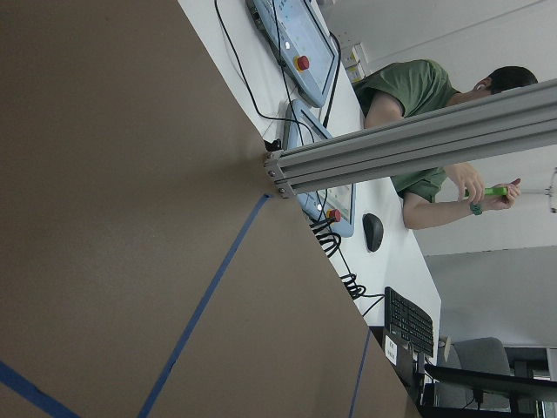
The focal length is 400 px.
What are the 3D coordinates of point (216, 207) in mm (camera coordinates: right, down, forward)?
(-75, -4, 485)

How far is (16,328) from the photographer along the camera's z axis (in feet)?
0.952

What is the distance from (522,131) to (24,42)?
0.473 meters

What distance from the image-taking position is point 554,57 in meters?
2.064

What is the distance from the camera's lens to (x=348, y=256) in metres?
1.017

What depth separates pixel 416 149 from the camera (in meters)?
0.476

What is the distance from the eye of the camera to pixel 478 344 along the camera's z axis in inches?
88.86

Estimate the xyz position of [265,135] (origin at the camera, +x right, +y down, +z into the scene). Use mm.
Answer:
(-25, -148, 786)

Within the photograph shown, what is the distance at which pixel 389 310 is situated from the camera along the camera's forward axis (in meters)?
1.160

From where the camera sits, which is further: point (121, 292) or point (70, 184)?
point (121, 292)

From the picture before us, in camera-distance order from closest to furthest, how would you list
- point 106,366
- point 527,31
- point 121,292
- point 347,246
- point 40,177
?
1. point 40,177
2. point 106,366
3. point 121,292
4. point 347,246
5. point 527,31

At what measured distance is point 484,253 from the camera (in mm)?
2198

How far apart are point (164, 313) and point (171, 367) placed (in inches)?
2.05

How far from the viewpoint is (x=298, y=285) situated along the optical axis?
61.2 cm

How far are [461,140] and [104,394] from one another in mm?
433

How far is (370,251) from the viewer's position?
3.740 ft

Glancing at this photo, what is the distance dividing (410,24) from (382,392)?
2.009 m

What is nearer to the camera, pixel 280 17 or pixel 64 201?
pixel 64 201

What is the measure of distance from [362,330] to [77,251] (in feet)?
1.911

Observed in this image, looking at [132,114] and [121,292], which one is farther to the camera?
[132,114]

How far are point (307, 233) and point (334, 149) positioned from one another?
18.4 cm

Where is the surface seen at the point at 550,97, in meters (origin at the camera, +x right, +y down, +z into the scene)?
(0.263, -0.111, 0.391)

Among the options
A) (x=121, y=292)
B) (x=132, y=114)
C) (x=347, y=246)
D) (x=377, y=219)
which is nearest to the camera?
(x=121, y=292)
